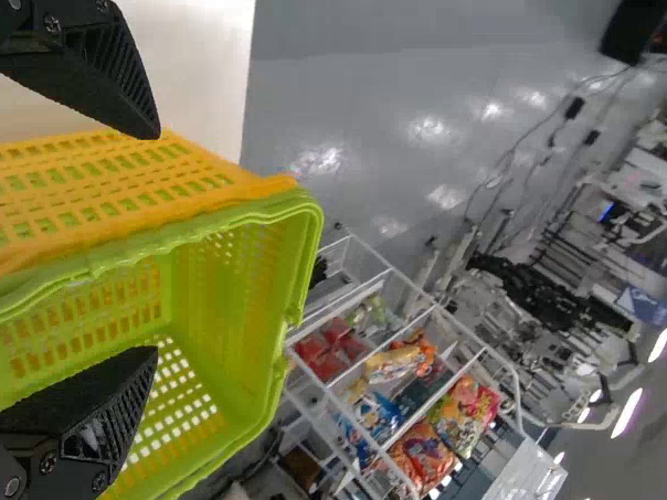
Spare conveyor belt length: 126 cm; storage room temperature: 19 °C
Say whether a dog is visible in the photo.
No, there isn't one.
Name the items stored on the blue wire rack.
The wire rack is white rather than blue, and it holds colourful packaged snacks.
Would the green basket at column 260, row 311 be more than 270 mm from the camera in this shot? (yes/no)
Yes
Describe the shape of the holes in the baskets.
The holes are small and roughly rectangular.
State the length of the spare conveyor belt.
126 cm
